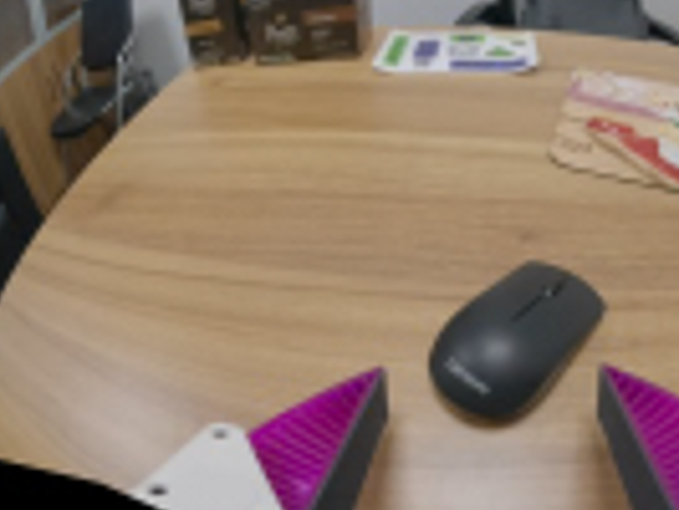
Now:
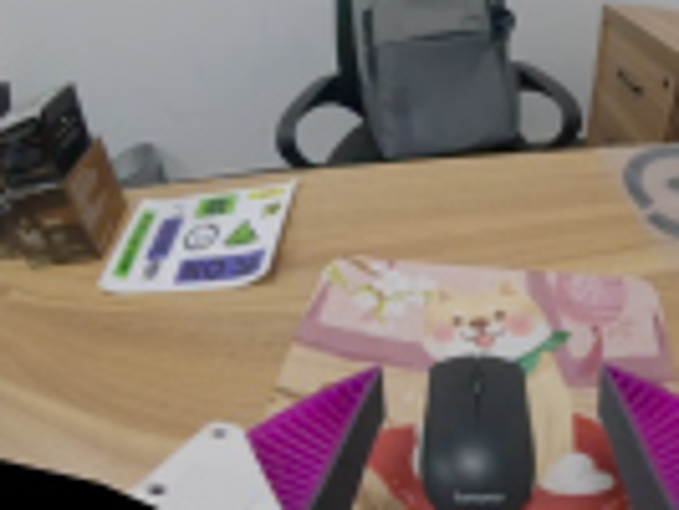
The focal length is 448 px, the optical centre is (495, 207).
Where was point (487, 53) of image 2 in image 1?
[625, 2]
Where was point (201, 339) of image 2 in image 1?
[490, 93]
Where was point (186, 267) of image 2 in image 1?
[456, 63]
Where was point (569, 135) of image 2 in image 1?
out of view
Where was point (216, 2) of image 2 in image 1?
out of view
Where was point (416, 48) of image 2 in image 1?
out of view
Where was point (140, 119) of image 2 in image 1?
hidden
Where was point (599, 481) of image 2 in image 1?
out of view
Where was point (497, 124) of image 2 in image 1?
hidden
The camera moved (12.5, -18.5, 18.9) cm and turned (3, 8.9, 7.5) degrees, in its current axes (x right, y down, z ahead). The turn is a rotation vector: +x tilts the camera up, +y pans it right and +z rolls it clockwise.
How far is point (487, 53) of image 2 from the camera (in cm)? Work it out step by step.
Match in image 1: (625, 2)
Lens distortion: too large to triangulate
Depth by eye ≈ 95.0 cm
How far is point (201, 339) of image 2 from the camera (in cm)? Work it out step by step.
Match in image 1: (490, 93)
Lens distortion: too large to triangulate
Depth by eye ≈ 26.4 cm
